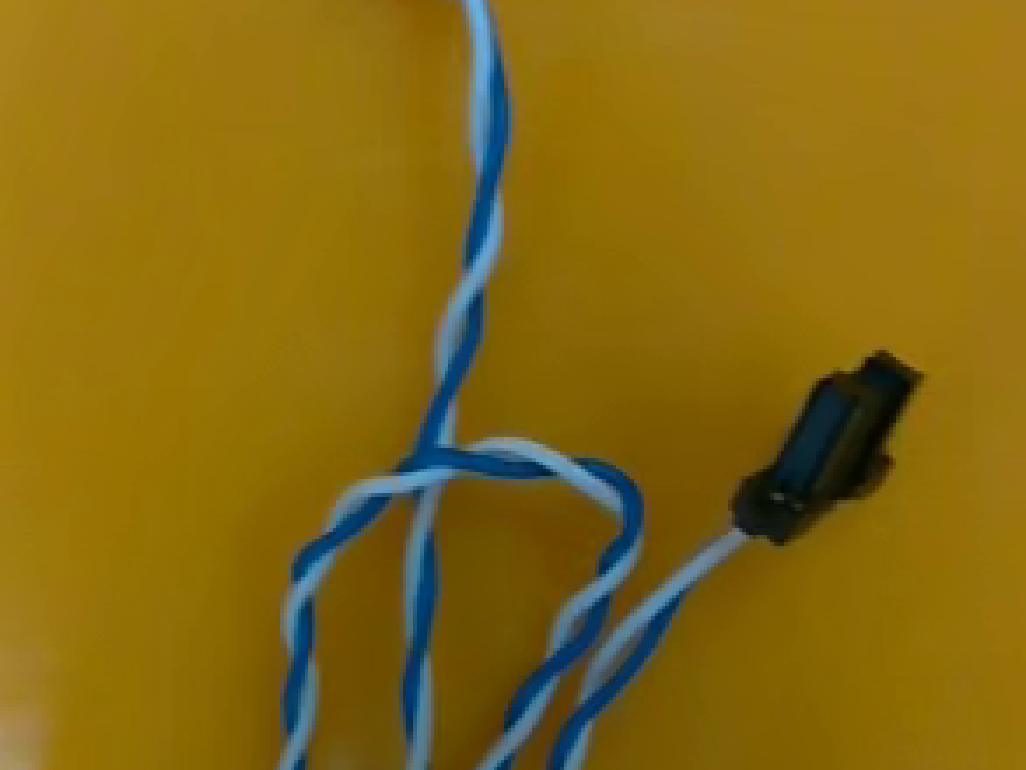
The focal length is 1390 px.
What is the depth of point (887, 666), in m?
0.101
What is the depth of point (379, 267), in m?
0.095
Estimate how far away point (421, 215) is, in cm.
9.4
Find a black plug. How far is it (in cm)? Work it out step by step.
Location: (845, 435)
Opposite edges: (767, 541), (900, 365)
Size in the image = sqrt((900 - 767)^2 + (541 - 365)^2) = 221 px
Physical size: about 1.4 cm
Depth = focal length * physical size / size in the image = 1390 * 1.4 / 221 = 8.8 cm
